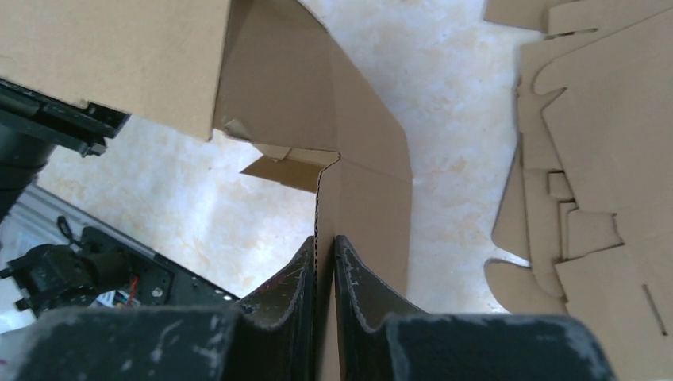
Input: Find the depth of pixel column 294, row 46. Answer in centimeters. A rough figure will do. Digits only.
Output: 13
Input: Estimate the real-world distance between pixel column 423, row 215 and pixel column 524, row 63. Answer in centimeters. A rough figure will do. Digits only.
Output: 19
Input: What's farther from the viewpoint: pixel column 643, row 105 or pixel column 228, row 210?
Output: pixel column 228, row 210
Input: At what distance from the camera does pixel column 247, row 109 appear in centimeters? A rough figure will do. Digits only.
Output: 12
Input: Can you tell me which is farther away, pixel column 524, row 63 or pixel column 223, row 168?
Output: pixel column 223, row 168
Input: Where along the depth axis is pixel column 423, row 215, counting from the camera in centimeters? A rough figure will do. Digits only.
Output: 40
